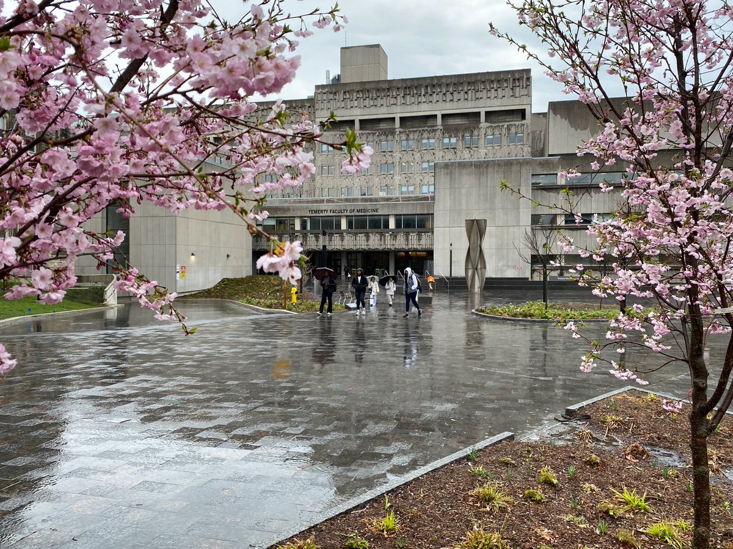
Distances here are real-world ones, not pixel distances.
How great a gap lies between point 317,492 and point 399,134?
69.8 metres

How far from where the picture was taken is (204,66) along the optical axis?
2.45 metres

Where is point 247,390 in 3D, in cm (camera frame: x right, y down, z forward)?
(-212, 206, 970)

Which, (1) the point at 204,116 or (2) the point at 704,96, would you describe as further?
(2) the point at 704,96

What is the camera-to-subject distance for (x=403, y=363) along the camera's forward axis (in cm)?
1233

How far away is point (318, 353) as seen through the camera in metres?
13.5

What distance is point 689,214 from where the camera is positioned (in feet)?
15.9

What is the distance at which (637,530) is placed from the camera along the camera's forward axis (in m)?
4.50

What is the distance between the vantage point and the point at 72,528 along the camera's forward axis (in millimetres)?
4672

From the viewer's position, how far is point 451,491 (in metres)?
5.14

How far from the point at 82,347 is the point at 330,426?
33.6 ft

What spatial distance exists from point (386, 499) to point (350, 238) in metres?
58.9

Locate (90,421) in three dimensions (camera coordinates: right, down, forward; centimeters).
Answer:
(-397, 210, 783)

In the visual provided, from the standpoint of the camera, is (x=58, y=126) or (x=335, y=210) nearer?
(x=58, y=126)

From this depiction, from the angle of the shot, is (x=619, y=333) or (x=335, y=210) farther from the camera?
(x=335, y=210)

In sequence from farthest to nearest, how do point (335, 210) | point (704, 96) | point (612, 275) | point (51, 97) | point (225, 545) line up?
point (335, 210) > point (612, 275) > point (704, 96) > point (225, 545) > point (51, 97)

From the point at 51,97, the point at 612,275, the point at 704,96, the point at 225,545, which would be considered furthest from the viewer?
the point at 612,275

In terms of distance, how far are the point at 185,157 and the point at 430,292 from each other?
1529 inches

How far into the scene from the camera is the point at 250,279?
4209 centimetres

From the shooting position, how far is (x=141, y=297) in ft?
12.9

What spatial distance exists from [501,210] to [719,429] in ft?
152

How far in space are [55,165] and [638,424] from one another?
734 cm

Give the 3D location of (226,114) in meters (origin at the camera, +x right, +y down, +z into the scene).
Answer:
(-1.05, -1.21, 4.12)
